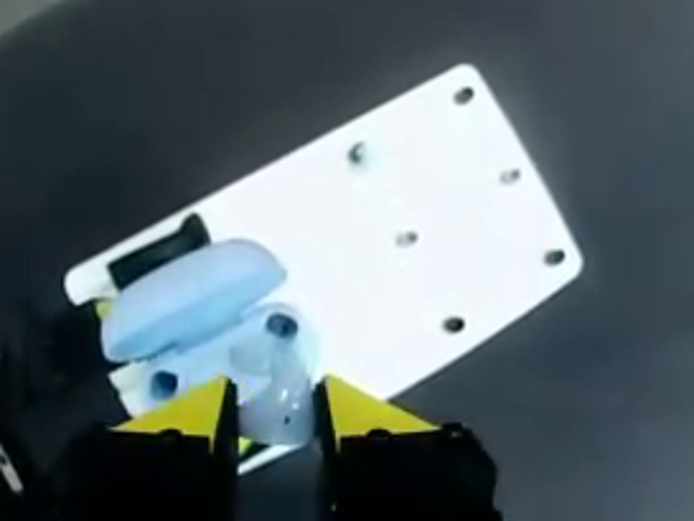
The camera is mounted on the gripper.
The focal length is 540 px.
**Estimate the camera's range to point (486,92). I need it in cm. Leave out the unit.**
33

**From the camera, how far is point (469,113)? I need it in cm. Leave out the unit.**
33

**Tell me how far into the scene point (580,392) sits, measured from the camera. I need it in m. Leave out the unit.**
0.34

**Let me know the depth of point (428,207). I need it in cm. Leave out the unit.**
33

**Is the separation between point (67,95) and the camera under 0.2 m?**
No

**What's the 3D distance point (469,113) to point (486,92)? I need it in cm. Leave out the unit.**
2

